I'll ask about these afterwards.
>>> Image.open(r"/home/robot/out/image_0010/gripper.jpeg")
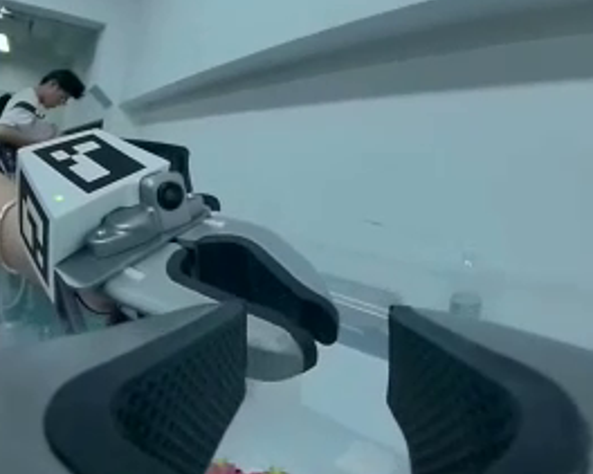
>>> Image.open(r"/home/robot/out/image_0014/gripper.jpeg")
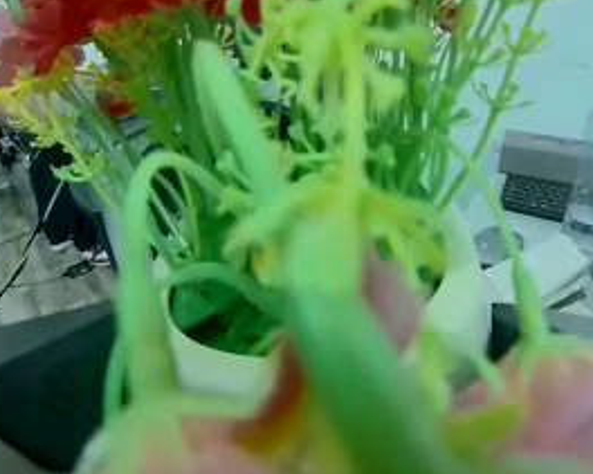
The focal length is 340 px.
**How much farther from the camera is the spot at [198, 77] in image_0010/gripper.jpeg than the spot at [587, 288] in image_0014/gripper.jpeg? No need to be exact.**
102 cm

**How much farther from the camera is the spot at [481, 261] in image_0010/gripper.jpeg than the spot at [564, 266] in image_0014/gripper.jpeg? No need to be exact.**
31 cm

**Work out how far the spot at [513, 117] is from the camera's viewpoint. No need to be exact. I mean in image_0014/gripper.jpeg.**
68 cm

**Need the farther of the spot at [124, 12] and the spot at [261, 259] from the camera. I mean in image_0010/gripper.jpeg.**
the spot at [124, 12]

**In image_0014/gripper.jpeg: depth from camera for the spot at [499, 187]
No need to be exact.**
59 cm

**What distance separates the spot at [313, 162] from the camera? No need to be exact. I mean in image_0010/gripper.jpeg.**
106 cm

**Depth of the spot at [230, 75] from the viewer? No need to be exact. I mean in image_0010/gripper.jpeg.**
130 cm

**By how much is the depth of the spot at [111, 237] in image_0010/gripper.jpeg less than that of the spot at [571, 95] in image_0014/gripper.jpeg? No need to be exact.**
39 cm

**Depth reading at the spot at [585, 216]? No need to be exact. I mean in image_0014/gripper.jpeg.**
39 cm

